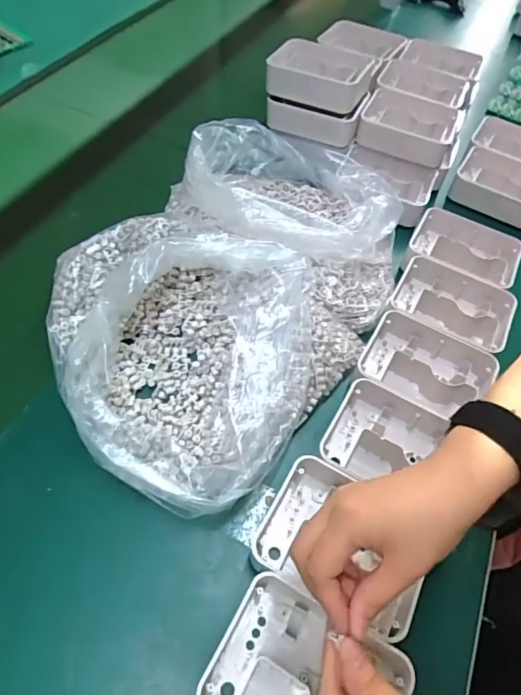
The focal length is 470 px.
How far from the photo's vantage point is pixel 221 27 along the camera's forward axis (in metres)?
1.231

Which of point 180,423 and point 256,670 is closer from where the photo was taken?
point 256,670

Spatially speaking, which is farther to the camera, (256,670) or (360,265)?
(360,265)

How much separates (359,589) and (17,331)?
0.554 meters

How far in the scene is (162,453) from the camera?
1.380 ft

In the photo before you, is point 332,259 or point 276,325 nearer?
point 276,325

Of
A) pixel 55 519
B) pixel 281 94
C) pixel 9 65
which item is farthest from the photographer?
pixel 9 65

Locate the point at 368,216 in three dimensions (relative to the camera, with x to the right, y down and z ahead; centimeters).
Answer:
(11.8, -14.4, 51.9)

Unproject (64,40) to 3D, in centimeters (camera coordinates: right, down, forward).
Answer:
(-46.4, -72.6, 111.6)

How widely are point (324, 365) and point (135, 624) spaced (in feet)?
0.903

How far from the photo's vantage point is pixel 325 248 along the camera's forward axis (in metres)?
0.511

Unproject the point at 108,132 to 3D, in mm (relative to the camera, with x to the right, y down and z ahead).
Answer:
(-212, -299, 657)

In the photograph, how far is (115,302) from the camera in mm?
461

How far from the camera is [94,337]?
0.446 m

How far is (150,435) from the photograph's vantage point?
0.420 meters

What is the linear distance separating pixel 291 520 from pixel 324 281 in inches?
9.93

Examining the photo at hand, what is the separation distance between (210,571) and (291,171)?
0.501 m

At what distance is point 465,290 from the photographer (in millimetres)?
561

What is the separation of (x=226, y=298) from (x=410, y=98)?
0.431 metres

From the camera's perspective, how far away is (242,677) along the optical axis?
350 mm

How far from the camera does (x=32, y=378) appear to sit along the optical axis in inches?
26.39

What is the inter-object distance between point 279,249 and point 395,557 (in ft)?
0.975

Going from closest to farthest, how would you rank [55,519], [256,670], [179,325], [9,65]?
[256,670] → [55,519] → [179,325] → [9,65]
